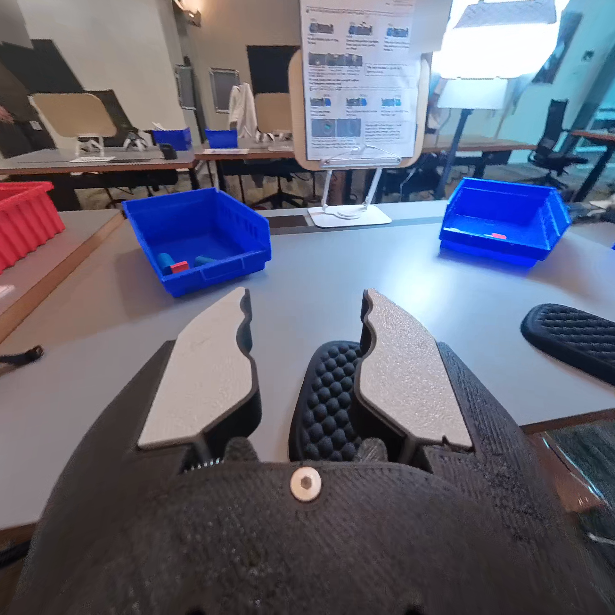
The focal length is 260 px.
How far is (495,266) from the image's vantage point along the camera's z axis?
55.7 centimetres

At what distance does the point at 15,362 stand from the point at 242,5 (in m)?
7.306

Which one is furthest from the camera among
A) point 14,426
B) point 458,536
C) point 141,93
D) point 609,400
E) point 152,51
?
point 141,93

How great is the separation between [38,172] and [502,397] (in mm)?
2354

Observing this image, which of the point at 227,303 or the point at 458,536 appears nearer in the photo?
the point at 458,536

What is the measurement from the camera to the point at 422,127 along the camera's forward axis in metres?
0.660

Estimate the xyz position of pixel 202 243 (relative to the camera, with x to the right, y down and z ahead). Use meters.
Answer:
(-0.260, -0.159, 0.641)

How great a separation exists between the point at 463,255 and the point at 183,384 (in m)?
0.669

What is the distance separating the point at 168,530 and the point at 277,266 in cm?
53.0

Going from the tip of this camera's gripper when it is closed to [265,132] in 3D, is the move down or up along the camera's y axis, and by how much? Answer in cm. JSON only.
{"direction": "up", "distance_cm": 118.2}

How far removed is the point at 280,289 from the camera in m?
0.490

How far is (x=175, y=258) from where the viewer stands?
58.5 cm

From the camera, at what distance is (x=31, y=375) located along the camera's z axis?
1.106ft

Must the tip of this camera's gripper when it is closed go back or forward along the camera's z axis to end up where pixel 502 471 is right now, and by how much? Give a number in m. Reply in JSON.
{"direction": "back", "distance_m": 0.089}

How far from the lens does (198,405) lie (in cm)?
6.9

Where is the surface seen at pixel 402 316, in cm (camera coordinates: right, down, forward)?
(3.9, 0.4, 10.4)

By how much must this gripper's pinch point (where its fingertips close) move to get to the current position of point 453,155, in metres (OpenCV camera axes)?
(0.514, -0.526, 0.764)

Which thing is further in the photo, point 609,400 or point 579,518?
point 579,518

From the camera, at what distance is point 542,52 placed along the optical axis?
54.9 centimetres

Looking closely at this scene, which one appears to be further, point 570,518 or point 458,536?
point 570,518

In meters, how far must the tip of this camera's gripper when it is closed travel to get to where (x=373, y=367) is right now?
0.072

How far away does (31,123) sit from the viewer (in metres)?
2.067

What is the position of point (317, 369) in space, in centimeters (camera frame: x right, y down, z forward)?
(1.3, 7.7, 32.2)

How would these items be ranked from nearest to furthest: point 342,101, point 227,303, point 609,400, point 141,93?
point 227,303, point 609,400, point 342,101, point 141,93

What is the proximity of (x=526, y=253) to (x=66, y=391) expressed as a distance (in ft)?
2.643

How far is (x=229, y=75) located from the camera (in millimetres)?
2381

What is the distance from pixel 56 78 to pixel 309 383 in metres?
2.176
